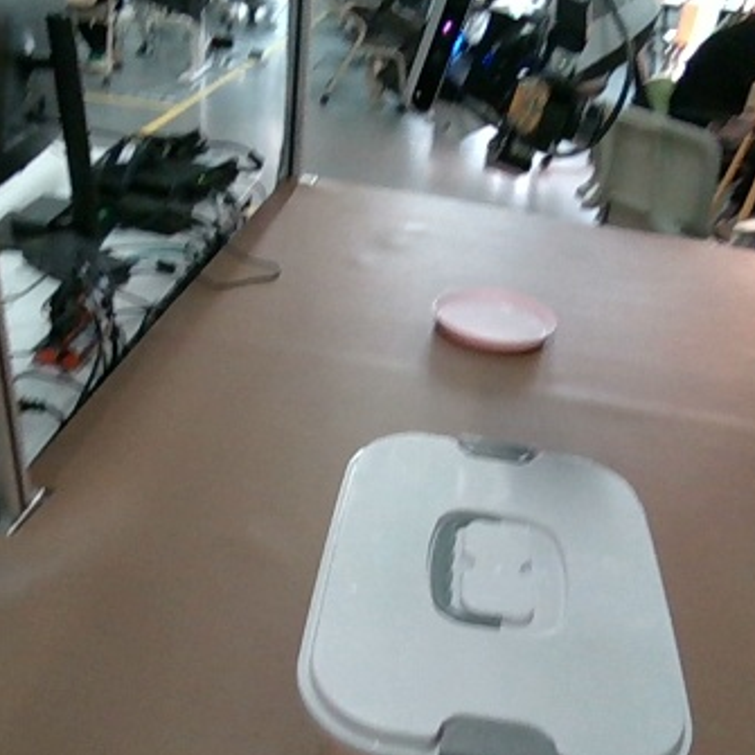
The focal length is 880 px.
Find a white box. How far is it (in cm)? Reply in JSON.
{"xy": [487, 672], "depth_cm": 51.8}
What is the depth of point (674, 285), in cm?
155.2
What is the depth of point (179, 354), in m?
1.137
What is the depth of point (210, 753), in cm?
63.8
